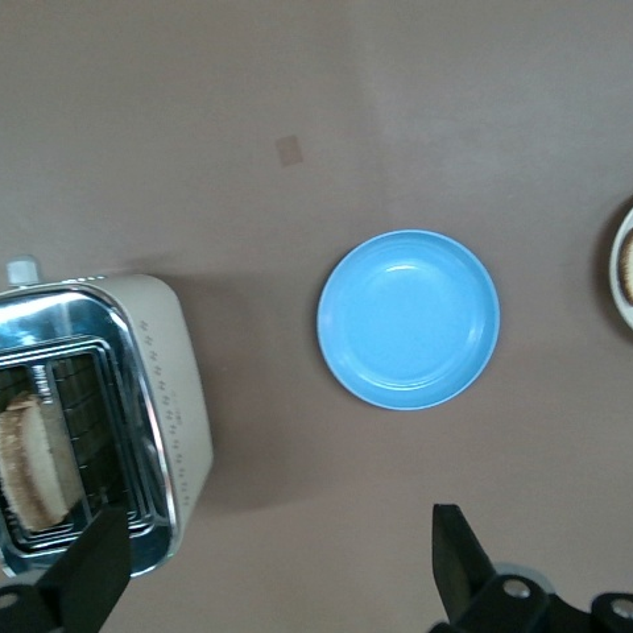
> Would shifting the gripper slightly rightward, as seen by the camera, bring it nearer to the toaster?
no
> Drag the toaster horizontally toward the nearest side edge of the frame. Which of its sides is at the front, right or left?
left
